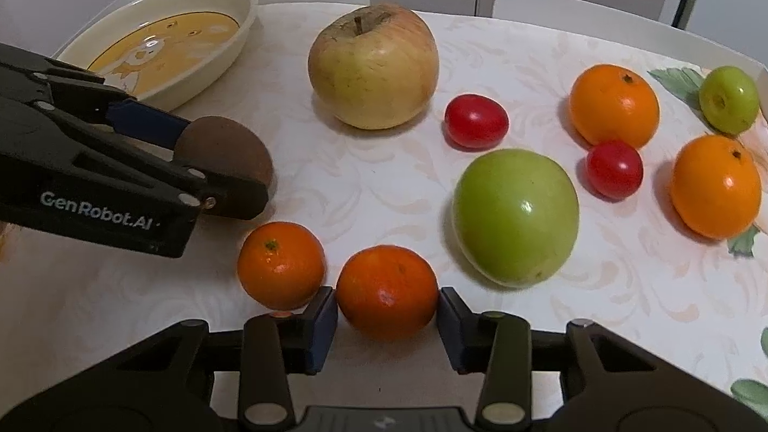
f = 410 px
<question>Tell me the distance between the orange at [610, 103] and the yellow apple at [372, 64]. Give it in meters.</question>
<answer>0.13 m.</answer>
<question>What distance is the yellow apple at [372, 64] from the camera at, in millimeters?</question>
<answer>188 mm.</answer>
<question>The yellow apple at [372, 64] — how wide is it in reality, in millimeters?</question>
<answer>68 mm.</answer>
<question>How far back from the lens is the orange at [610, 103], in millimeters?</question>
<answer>195 mm.</answer>
